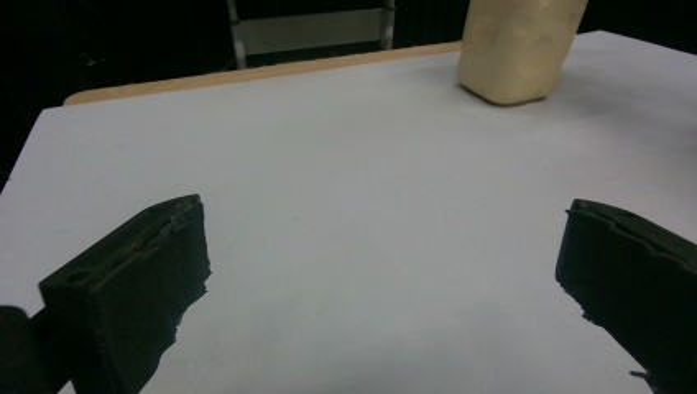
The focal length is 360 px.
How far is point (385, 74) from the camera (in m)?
0.43
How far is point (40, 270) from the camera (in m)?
0.20
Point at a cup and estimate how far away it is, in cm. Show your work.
Position in the image: (516, 50)
Edges: (461, 53), (567, 53)
Apparent size = 567 - 461 = 106 px
Actual size: about 10.0 cm
Distance from the camera = focal length * actual size / apparent size = 360 * 10.0 / 106 = 34.0 cm
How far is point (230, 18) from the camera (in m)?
1.52
